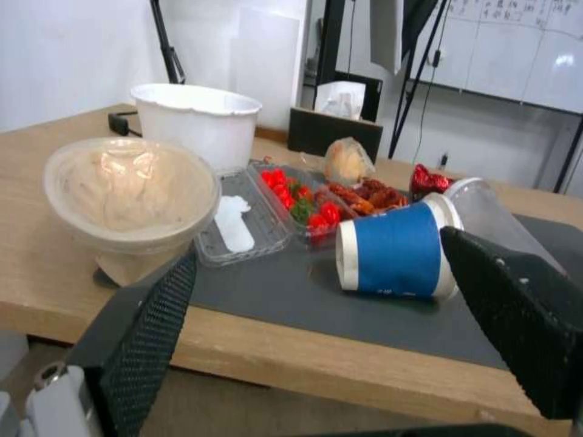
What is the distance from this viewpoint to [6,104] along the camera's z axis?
83.2cm

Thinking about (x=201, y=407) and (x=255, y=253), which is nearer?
(x=255, y=253)

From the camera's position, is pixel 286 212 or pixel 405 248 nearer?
pixel 405 248

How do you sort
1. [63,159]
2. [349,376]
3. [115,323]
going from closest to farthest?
[115,323]
[349,376]
[63,159]

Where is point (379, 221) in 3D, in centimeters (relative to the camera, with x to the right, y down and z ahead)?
(8.6, -0.2, 29.3)

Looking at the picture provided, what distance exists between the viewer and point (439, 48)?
2285 millimetres

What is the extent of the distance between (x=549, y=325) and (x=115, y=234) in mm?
220

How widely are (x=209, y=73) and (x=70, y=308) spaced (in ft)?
2.111

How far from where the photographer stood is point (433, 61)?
2.281 metres

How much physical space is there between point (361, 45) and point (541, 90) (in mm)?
1480

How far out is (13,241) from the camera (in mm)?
282

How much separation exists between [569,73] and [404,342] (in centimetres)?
310.5

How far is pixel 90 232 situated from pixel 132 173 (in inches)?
6.28

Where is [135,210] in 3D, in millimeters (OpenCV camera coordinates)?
(-175, -11, 327)

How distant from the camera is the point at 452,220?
0.906 feet

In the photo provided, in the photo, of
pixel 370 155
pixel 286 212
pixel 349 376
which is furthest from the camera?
pixel 370 155

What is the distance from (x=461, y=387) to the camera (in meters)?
0.232

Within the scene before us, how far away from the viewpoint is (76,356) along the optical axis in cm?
7.0

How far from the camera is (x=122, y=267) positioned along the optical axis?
0.228 meters

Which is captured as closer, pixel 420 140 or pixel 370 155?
pixel 370 155

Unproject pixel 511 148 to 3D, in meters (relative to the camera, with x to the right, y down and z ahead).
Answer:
(2.141, -0.561, 2.862)

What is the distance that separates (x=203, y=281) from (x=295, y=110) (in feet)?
1.552

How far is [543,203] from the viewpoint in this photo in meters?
0.690
